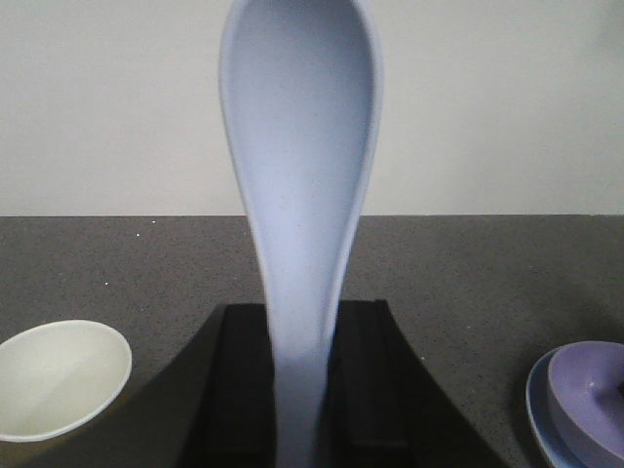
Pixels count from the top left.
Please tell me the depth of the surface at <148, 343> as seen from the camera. 48.5 cm or so.
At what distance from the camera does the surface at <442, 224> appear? Estimated at 72.6 cm.
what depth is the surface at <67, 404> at 33.5 cm or so.
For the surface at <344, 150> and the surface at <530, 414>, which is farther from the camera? The more distant is the surface at <530, 414>.
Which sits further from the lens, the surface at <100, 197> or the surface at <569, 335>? The surface at <100, 197> is the farther one.
